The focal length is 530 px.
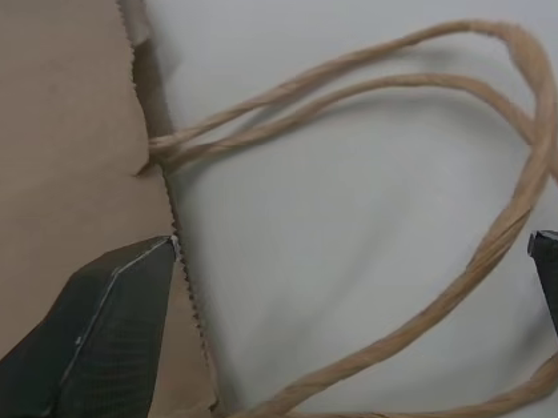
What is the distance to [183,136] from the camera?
0.140 metres

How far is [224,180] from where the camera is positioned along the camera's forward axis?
0.142 meters

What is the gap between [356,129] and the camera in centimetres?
13.2

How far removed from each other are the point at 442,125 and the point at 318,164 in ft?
0.103

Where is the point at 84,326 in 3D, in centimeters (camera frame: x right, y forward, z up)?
(-2.4, 6.5, -1.5)

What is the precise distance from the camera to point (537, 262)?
0.317ft

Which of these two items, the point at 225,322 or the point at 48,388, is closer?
the point at 48,388

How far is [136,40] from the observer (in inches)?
5.86

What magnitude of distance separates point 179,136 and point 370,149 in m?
0.050

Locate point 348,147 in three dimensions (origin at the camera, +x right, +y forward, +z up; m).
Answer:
(0.017, 0.132, 0.015)

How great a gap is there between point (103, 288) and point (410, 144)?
0.269 ft

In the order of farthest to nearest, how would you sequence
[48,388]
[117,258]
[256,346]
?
[256,346] → [117,258] → [48,388]

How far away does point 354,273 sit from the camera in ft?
0.388

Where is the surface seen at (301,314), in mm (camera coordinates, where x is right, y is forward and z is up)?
(5, 118, -24)

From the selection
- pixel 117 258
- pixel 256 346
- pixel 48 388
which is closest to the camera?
pixel 48 388

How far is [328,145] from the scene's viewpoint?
0.134m

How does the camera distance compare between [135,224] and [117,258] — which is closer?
[117,258]

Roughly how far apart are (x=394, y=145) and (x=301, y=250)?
3.4 centimetres

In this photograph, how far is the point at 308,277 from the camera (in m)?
0.122

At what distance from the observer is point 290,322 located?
11.8 cm

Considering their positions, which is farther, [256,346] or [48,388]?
[256,346]

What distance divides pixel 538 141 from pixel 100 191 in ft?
0.334

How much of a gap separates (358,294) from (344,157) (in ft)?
0.116
